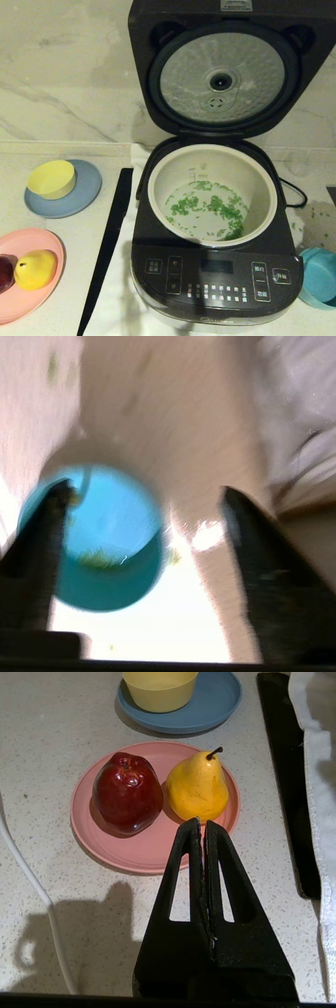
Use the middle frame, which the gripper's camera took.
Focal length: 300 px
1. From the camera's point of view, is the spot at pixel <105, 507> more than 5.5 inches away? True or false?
True
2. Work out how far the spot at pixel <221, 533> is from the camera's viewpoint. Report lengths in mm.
257 millimeters.
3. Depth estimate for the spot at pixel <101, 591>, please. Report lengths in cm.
Maybe 26.1 centimeters.
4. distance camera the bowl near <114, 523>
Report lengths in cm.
Somewhere near 25.7 centimeters.
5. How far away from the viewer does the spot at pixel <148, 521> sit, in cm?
The spot at pixel <148, 521> sits about 25.6 centimeters away.
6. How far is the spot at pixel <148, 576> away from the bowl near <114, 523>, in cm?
Best guess: 5.4 centimeters.
